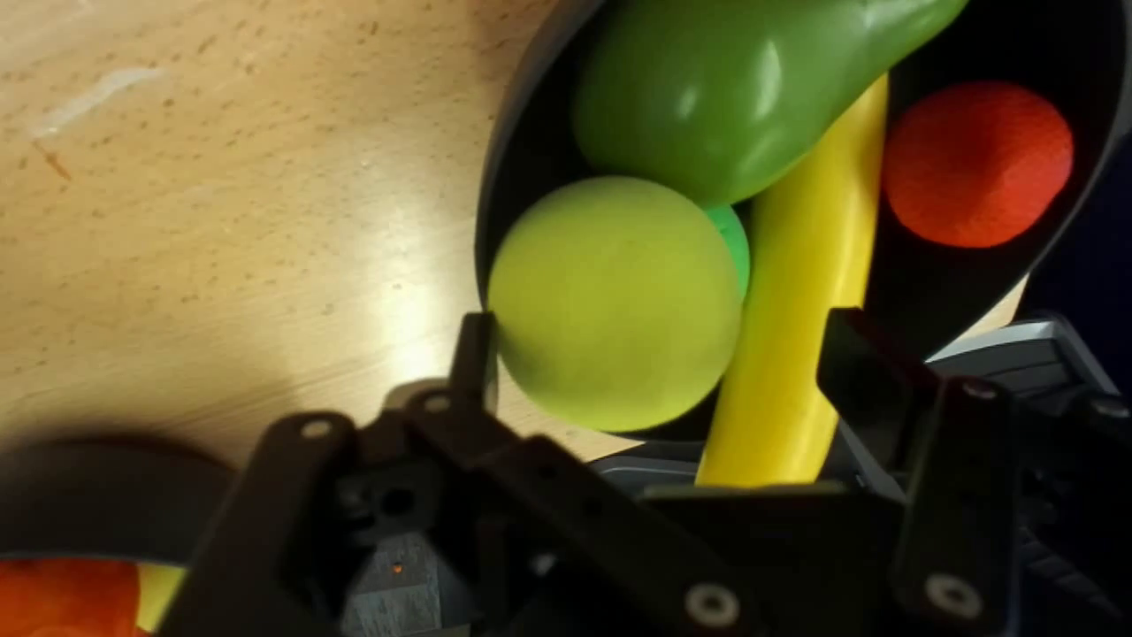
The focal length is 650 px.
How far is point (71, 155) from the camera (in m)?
0.18
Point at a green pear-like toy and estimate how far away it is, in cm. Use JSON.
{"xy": [708, 97], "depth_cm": 15.1}
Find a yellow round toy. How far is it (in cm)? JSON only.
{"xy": [618, 301], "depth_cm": 14.7}
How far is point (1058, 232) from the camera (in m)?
0.20
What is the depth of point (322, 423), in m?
0.11
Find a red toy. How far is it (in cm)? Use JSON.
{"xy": [977, 165], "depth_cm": 16.3}
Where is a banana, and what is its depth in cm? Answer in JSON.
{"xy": [769, 425], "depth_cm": 20.6}
